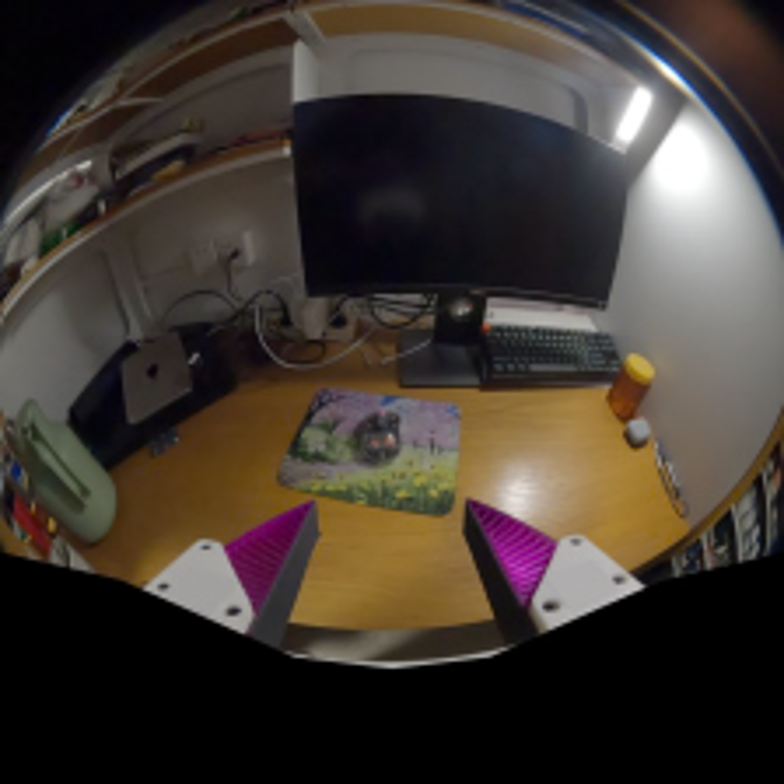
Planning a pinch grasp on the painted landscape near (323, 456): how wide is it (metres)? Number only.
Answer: 0.258
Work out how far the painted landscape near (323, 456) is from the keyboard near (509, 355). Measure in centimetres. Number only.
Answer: 38.6
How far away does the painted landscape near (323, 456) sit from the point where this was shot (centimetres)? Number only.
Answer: 46.0
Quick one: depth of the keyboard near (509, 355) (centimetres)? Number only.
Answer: 56.0
